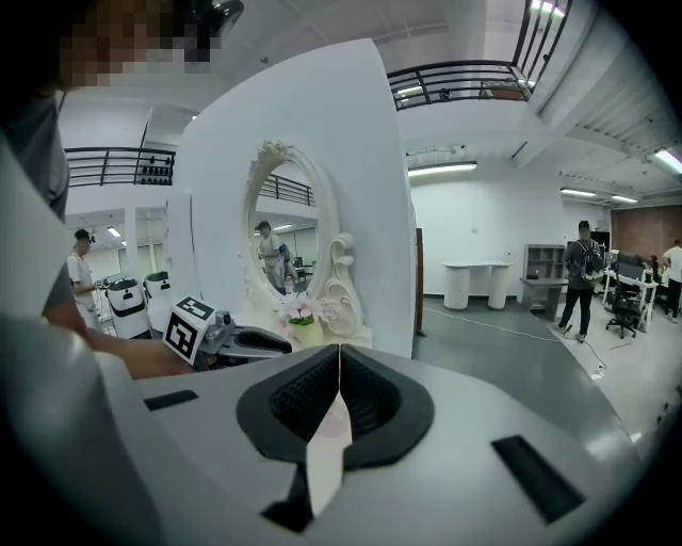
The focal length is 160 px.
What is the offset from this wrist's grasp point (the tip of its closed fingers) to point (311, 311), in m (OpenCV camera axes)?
(-0.075, 0.064, 0.322)

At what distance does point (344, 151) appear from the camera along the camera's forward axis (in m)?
0.43

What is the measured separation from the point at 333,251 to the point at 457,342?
75.83 inches

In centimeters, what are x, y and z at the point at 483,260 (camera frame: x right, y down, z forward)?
(241.7, -14.6, 224.1)

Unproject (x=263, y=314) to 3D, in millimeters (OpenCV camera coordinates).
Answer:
(-377, 216, 720)

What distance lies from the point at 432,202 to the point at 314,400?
10.572 ft

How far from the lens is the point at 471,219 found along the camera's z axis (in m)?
2.25

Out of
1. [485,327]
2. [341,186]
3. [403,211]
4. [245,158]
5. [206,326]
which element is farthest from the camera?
[485,327]

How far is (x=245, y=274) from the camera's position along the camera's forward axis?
737 mm

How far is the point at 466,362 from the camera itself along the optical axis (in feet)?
3.95

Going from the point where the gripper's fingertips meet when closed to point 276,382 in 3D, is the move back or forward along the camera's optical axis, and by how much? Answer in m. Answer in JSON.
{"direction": "back", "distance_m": 0.048}

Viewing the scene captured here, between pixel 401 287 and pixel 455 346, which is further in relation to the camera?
pixel 455 346

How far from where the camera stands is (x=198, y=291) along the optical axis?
136.1cm

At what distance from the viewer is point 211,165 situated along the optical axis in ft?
2.95

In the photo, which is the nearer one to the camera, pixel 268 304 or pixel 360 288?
pixel 360 288

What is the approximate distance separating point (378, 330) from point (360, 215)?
0.35m

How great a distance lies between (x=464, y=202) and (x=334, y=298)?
9.917ft

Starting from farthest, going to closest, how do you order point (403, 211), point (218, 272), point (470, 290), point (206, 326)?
point (470, 290), point (218, 272), point (403, 211), point (206, 326)

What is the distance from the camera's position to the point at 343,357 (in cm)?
9.9

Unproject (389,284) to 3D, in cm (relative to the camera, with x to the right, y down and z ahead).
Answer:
(13.5, 4.2, 44.4)

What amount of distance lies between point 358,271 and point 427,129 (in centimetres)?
228.5

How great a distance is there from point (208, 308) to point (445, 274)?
2922mm

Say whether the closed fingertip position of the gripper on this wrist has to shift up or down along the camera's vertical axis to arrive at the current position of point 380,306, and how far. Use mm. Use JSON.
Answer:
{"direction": "down", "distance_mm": 58}

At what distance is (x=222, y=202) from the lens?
819 millimetres

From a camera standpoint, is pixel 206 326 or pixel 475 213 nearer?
pixel 206 326

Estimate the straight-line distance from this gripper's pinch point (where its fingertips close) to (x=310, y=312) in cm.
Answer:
33.5

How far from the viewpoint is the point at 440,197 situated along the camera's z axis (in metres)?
2.45
